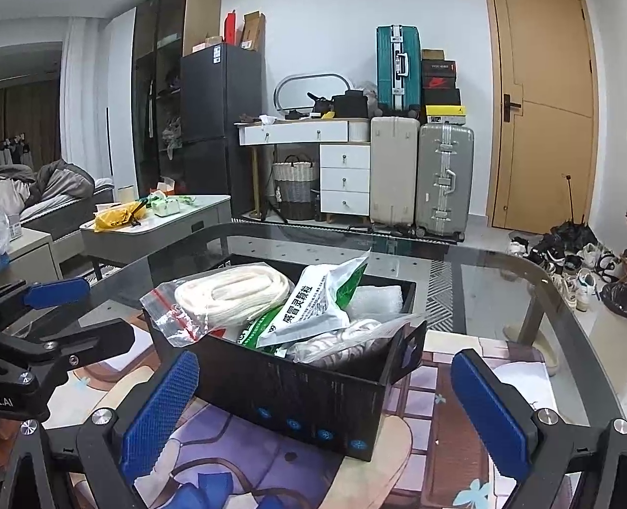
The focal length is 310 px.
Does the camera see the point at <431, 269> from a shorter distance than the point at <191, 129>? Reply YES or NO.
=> YES.
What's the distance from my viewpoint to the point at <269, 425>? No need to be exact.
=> 0.2 m.
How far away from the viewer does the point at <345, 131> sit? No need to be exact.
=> 1.9 m.
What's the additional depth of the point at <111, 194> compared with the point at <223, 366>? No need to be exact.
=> 1.5 m.
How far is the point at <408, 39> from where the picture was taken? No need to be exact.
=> 1.5 m.
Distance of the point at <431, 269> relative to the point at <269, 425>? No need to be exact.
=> 0.4 m.
